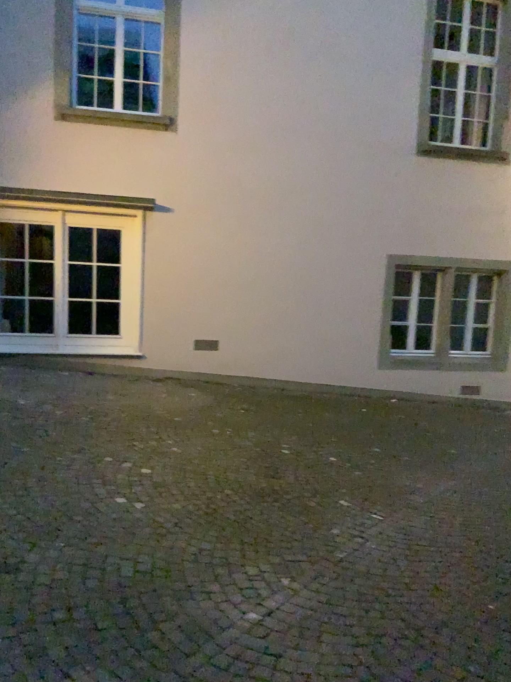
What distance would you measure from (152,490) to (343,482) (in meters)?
1.56

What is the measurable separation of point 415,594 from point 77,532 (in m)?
1.80

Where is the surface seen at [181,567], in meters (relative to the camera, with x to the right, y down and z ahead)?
(-0.37, 1.19, 2.88)

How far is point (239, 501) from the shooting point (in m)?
3.82

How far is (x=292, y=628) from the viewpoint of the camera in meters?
2.49

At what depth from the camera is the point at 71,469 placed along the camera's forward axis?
3.90 m

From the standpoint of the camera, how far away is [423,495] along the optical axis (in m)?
4.32

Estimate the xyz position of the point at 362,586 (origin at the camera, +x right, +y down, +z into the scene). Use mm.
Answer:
(549, 1289, 2889)

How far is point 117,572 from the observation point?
2.75 m

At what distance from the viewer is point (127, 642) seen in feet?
7.52

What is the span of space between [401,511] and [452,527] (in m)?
0.37

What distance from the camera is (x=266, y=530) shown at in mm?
3453

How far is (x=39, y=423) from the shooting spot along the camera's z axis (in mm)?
4684

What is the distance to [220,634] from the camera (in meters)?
2.41

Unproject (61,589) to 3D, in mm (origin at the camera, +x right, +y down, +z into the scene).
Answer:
(-877, 1158, 2568)
